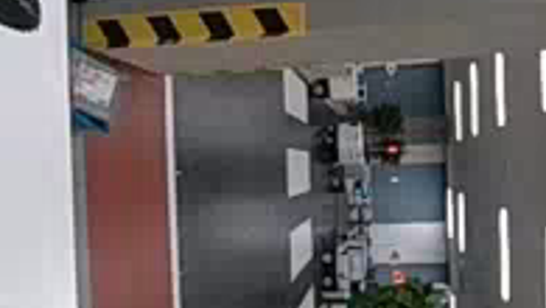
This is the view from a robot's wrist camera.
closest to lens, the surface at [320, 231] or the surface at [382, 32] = The surface at [382, 32].
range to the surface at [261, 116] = 5.44 m.
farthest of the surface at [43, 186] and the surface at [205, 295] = The surface at [205, 295].
